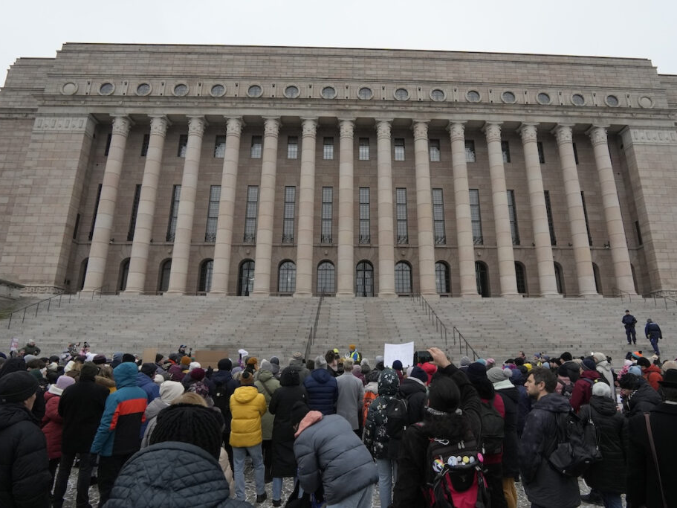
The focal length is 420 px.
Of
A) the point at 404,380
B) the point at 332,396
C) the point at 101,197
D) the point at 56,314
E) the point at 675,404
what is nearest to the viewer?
the point at 675,404

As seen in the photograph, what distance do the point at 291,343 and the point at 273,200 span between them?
16324 millimetres

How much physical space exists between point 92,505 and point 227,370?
114 inches

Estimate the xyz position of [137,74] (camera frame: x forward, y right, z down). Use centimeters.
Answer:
(3641, -1723, -1547)

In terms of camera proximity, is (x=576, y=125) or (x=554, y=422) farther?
(x=576, y=125)

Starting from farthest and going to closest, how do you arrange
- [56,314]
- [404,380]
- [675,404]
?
[56,314] → [404,380] → [675,404]

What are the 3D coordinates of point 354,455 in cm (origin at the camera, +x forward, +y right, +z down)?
(417, 17, 202)

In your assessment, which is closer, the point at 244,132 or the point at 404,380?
the point at 404,380

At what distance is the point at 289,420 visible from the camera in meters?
6.29

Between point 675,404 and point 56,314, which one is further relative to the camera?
point 56,314

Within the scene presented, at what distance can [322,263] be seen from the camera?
35.1m

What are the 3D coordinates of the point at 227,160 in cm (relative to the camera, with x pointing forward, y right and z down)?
(3388, -890, -755)

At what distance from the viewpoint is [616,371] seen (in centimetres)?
1523

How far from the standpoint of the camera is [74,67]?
119 ft

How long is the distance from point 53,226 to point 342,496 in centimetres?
3538

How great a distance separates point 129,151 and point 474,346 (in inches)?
1285

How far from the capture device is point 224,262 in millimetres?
31586

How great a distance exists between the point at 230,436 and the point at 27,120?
4214 cm

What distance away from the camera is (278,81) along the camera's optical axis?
118ft

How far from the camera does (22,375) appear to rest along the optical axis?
13.7 feet

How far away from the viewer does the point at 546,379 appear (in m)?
4.71

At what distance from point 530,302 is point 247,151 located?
26.0m

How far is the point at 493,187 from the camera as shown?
33437mm
